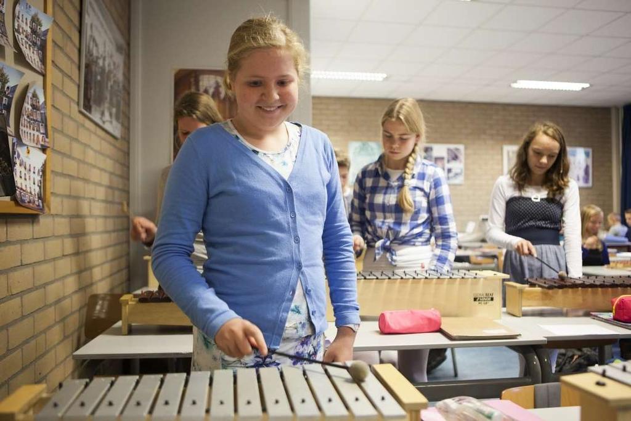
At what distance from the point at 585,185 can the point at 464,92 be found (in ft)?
11.4

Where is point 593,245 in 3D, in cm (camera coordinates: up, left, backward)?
(-39, -312, -565)

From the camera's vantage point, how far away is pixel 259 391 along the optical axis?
3.59 ft

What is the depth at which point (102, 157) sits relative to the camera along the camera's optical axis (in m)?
3.15

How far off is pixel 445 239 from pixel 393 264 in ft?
1.02

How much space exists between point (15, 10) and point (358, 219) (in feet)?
6.33

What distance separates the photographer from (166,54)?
4148 mm

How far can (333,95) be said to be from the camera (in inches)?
370

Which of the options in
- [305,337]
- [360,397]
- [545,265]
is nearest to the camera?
[360,397]

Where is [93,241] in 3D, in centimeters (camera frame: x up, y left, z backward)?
(-18, 128, -290)

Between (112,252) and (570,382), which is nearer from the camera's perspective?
(570,382)

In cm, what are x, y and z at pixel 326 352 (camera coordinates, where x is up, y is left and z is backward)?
(-40, -3, -142)

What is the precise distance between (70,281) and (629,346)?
106 inches

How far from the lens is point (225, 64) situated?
1.51 m

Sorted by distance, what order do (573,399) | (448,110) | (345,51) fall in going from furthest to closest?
(448,110)
(345,51)
(573,399)

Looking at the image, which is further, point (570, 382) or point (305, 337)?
point (305, 337)

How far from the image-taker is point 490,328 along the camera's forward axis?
227 cm

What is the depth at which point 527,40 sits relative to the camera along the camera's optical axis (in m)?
6.30

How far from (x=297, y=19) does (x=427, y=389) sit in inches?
126

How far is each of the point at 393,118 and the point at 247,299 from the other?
1.69m

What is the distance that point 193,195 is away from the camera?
129cm

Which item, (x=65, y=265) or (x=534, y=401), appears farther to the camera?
(x=65, y=265)

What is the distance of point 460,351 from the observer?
5059 mm
